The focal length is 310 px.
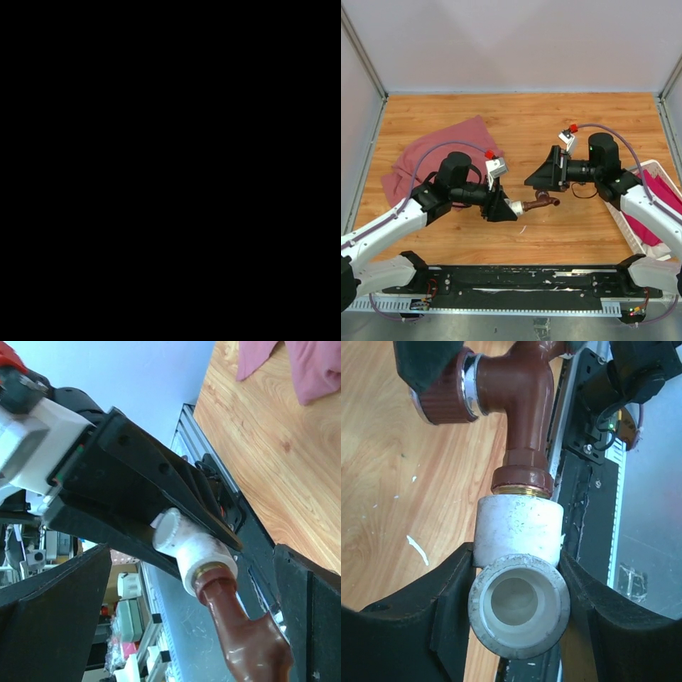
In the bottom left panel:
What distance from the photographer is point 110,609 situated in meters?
4.287

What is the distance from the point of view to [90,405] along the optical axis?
0.269m

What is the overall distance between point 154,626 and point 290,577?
2.695ft

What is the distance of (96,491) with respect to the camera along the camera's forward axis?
0.721 ft

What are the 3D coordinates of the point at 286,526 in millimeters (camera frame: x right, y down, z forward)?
(158, 21, 399)

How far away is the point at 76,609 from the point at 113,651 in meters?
4.035

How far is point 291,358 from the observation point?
1.174ft

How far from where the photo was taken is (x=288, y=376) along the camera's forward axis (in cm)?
40.5

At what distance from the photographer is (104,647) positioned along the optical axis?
4308mm

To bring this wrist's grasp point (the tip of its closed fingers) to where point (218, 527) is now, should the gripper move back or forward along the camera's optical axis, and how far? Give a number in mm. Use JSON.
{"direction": "forward", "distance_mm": 66}

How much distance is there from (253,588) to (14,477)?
37.4 cm

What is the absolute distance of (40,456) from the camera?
19.6cm

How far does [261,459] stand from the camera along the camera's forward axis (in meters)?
0.458

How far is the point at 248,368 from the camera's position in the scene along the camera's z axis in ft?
1.630

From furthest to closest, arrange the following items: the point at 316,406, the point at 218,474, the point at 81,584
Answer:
the point at 218,474
the point at 316,406
the point at 81,584

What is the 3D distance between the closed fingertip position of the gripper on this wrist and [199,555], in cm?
4.9

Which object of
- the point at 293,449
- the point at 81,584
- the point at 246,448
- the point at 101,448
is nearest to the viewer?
the point at 81,584

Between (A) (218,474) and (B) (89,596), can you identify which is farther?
(A) (218,474)

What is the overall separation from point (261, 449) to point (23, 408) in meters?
0.370

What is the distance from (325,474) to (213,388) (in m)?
0.369

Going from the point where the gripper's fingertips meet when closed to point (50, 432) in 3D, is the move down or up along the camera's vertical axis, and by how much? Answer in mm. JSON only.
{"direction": "up", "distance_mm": 66}

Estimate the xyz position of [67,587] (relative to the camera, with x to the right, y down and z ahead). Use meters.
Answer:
(-0.034, 0.025, 0.106)

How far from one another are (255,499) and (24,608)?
1.393 ft

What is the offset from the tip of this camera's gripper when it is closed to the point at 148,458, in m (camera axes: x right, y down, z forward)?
(-0.024, -0.053, 0.051)

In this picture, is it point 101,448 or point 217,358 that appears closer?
point 101,448

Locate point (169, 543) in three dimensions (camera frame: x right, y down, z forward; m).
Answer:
(0.000, 0.022, 0.211)
